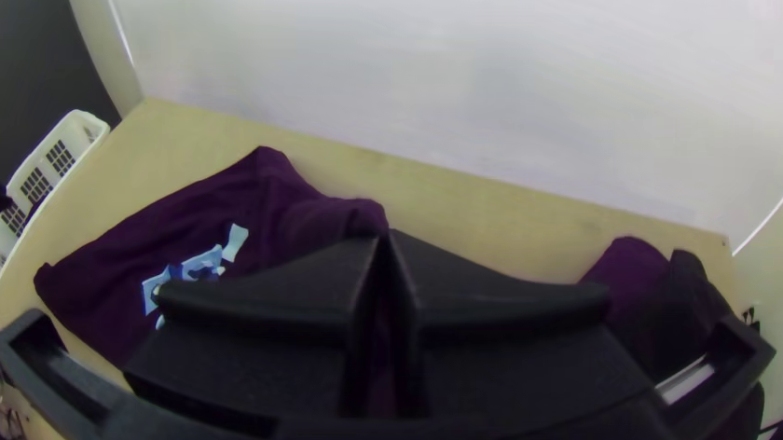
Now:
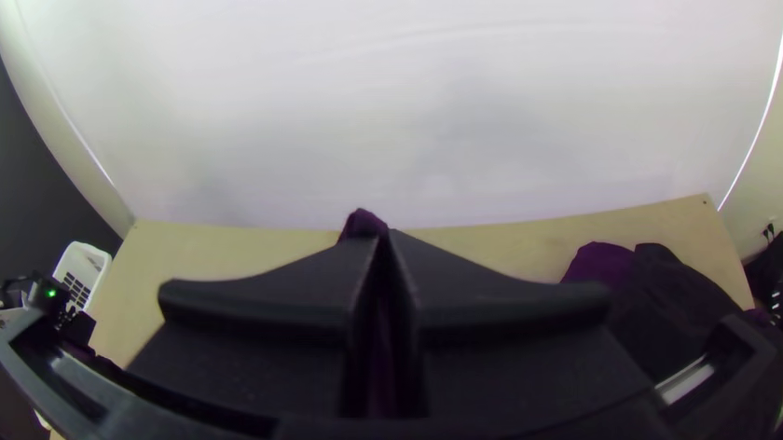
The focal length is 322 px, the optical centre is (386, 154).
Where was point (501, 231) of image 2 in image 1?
[540, 200]
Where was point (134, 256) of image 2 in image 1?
[132, 136]
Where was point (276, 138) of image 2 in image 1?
[327, 41]
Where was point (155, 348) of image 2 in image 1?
on the gripper
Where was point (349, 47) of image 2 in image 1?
out of view
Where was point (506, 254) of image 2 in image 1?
[541, 224]
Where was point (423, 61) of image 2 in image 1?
[511, 3]
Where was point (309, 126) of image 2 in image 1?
[368, 36]
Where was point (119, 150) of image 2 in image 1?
[149, 25]
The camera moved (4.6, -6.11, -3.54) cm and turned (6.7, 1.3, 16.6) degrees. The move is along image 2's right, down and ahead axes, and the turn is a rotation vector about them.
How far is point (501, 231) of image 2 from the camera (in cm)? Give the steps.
Same point in image 1: (540, 200)
Lens distortion: too large to triangulate
Estimated depth ≈ 41.0 cm
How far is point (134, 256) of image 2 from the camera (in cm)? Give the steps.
Same point in image 1: (132, 136)
Lens distortion: too large to triangulate
Estimated depth ≈ 52.5 cm
